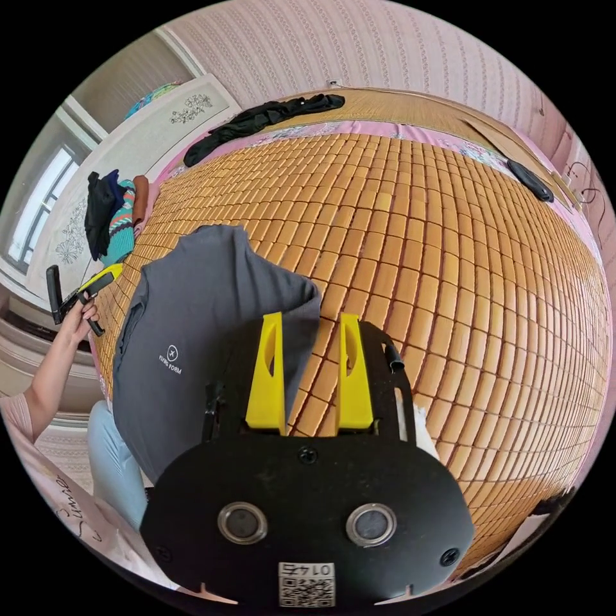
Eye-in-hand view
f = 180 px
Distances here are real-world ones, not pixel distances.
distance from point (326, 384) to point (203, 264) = 24.3 centimeters.
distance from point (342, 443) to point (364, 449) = 0.7 centimeters.
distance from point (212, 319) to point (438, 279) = 27.1 centimeters.
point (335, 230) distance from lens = 20.7 centimeters.
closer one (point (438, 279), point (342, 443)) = Point (342, 443).
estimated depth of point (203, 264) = 24.7 centimeters.
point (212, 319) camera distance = 21.8 centimeters.
